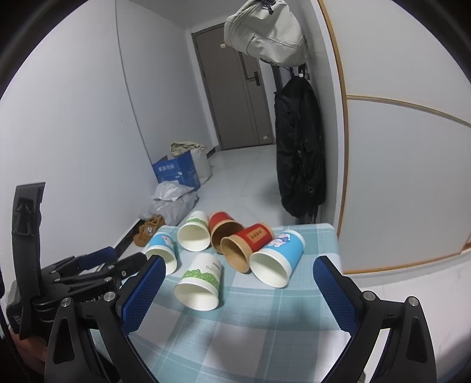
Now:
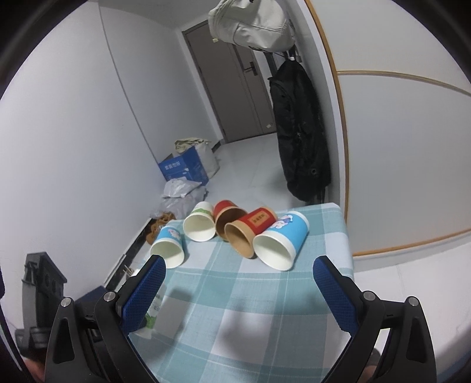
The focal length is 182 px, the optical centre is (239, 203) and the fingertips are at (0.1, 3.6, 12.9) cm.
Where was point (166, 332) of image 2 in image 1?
[156, 340]
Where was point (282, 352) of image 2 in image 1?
[274, 365]
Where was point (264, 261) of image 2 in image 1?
[259, 277]
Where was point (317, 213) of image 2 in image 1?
[312, 233]
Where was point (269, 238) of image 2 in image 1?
[266, 256]
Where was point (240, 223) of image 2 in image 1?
[237, 238]
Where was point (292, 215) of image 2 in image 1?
[290, 234]
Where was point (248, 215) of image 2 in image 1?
[246, 230]
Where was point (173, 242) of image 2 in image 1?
[166, 250]
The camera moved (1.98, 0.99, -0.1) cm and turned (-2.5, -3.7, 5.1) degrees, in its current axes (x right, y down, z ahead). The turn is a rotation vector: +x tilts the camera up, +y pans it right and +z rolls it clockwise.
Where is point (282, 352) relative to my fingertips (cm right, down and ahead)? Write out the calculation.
Match in image 1: (274, 365)
Lens distortion: too large to triangulate
Estimated depth: about 16.3 cm
Right of the camera: about 5.2 cm
Down from the camera: about 18.2 cm
From the fingertips = (right, down, depth) - fingertips = (5.2, 18.2, 16.3) - (0.1, 3.6, 12.9) = (5.1, 14.6, 3.4) cm
Between the fingers? no
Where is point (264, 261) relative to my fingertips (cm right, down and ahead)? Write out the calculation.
Match in image 1: (259, 277)
Lens distortion: small
With the camera's turn undone = (259, 277) rotated by (2.5, 3.7, -5.1) degrees = (277, 266)
Shift in x = 277 - 264 = 13 px
Pixels from centre = 277 - 239 = 38 px
Depth = (focal length * move right - pixels from centre * move ahead) / shift = (182 * 1.98 - 38 * (-0.1)) / 13 = (360.36 - (-3.8)) / 13 = 364.16 / 13 = 28.0 cm
Right of the camera: about 4.0 cm
Down from the camera: about 9.2 cm
From the fingertips = (right, down, depth) - fingertips = (4.0, 9.2, 28.0) - (0.1, 3.6, 12.9) = (3.9, 5.6, 15.1) cm
Between the fingers? no
